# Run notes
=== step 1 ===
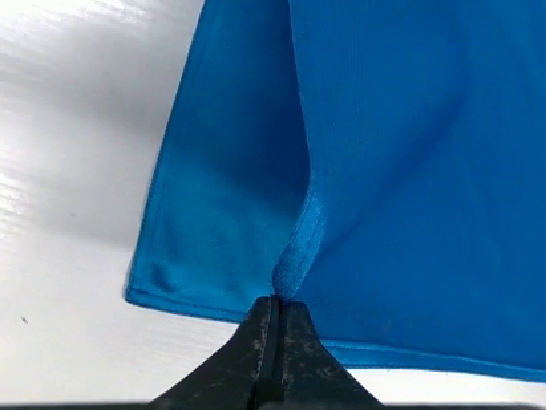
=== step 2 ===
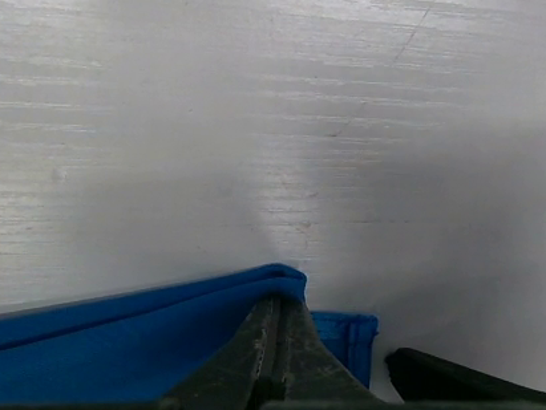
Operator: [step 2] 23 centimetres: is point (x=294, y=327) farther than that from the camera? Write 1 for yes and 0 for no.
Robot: 0
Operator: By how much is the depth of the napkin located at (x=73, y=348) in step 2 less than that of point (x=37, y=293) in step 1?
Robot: 9.2 centimetres
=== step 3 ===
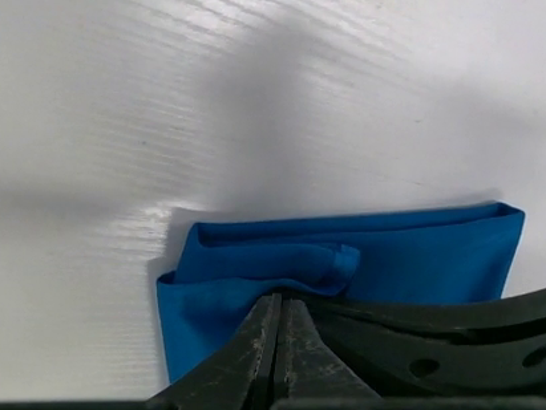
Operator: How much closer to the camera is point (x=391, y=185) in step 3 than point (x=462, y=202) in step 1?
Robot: 5.4 centimetres
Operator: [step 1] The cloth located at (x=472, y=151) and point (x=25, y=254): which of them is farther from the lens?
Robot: the cloth located at (x=472, y=151)
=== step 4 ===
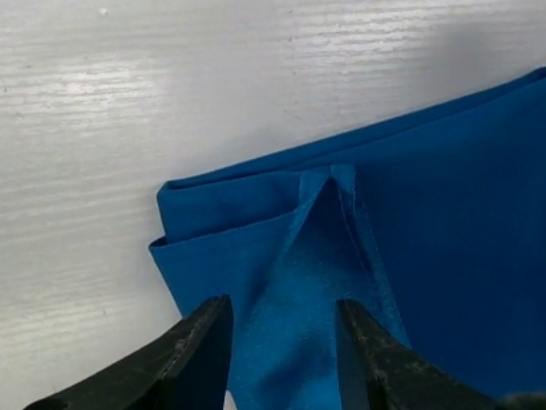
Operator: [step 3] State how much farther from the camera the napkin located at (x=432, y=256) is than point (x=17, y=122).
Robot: approximately 8.4 centimetres
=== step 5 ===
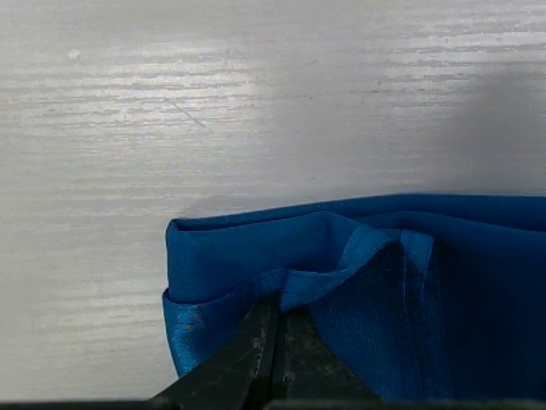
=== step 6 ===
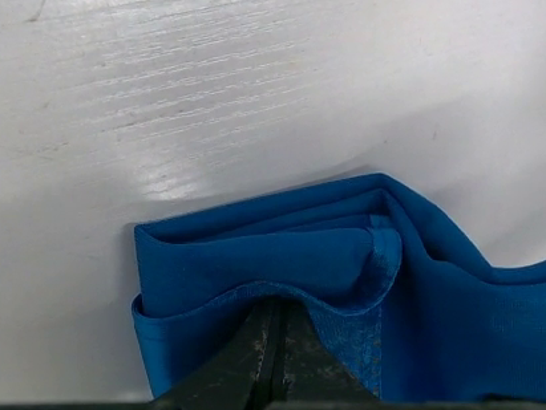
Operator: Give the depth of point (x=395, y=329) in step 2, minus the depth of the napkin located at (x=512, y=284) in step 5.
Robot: 2.7 centimetres
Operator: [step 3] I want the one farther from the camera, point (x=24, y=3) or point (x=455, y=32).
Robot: point (x=455, y=32)
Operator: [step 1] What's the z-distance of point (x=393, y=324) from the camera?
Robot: approximately 27.8 centimetres
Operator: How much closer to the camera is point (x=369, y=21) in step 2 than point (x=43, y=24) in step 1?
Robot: 8.2 centimetres
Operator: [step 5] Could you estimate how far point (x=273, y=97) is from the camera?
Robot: approximately 14.2 centimetres
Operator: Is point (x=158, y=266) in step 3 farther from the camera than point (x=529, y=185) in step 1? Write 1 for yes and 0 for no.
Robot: 0
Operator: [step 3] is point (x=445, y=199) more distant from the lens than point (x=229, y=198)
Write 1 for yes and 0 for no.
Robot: 1
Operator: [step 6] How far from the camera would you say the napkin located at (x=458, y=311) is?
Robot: approximately 12.8 centimetres
